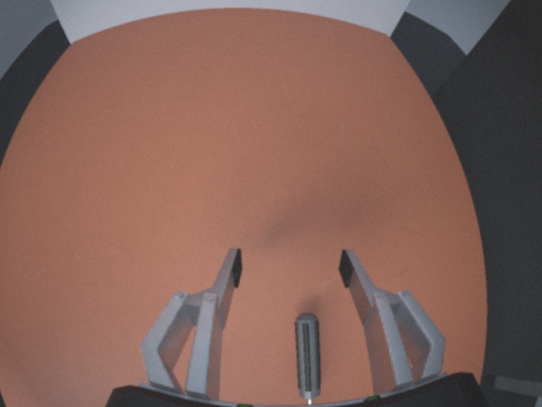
The camera is separated from the screwdriver at column 308, row 355 by twelve centimetres.
The depth at point column 227, row 43 is twenty-three centimetres.
As far as I can tell, point column 337, row 32 is twenty-eight centimetres from the camera.
The depth of point column 491, row 267 is thirty-one centimetres.
distance from point column 436, row 87 to the screwdriver at column 308, row 355 is roughly two hundred fifty-six centimetres
In the comparison between point column 478, row 173 and point column 110, row 96, the closer to the camera is point column 110, row 96.
